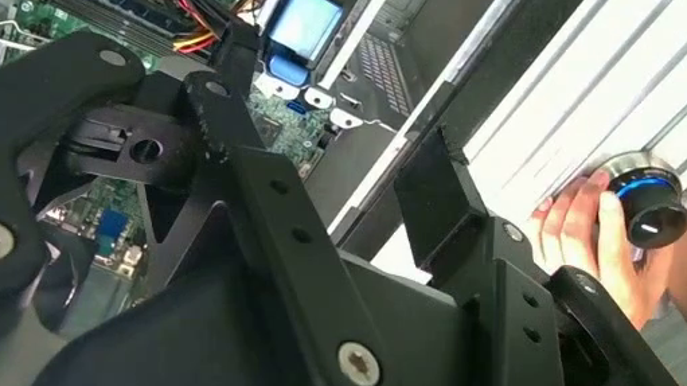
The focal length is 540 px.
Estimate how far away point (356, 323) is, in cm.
6.8
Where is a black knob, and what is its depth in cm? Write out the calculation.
Pixel: (647, 186)
Endpoints: (632, 153), (667, 245)
Size in the image = sqrt((667 - 632)^2 + (245 - 153)^2) = 98 px
Physical size ≈ 7.5 cm
Distance = focal length * physical size / size in the image = 540 * 7.5 / 98 = 41.3 cm
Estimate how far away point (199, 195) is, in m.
0.094
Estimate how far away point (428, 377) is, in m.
0.074
